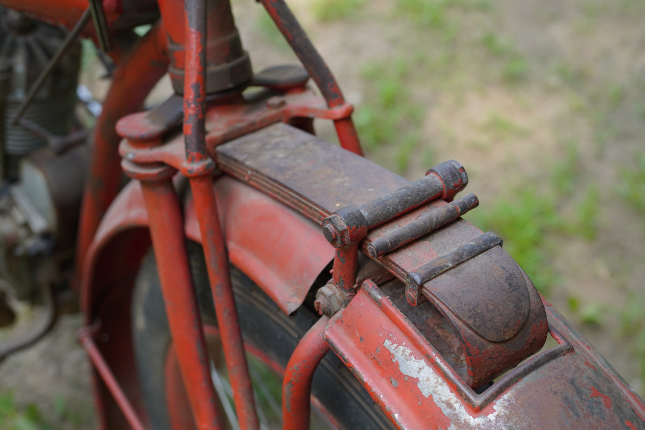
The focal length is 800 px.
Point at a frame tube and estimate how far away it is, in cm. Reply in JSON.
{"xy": [301, 376], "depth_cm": 57.6}
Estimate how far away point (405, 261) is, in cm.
53.2
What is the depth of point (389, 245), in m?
0.526
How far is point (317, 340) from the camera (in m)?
0.570
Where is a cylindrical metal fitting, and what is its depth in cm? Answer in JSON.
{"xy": [395, 203], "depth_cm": 54.5}
